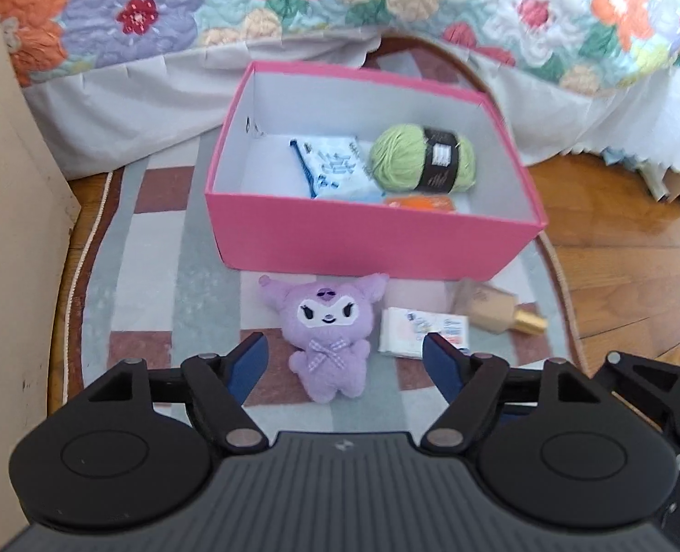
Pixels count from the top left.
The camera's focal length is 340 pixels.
The purple plush toy at column 327, row 328 and the gold cap at column 531, row 322 differ in depth, and the closer of them is the purple plush toy.
The spot at pixel column 399, row 142 and the pink box at column 370, row 239 differ in depth, and the closer of them is the pink box at column 370, row 239.
The wooden floor at column 622, row 233 and the white skirt at column 156, row 91 differ in depth, and the closer of them is the white skirt.
The spot at pixel column 536, row 260 and the checked rug at column 156, row 269 differ in depth, and the closer of them is the checked rug at column 156, row 269.
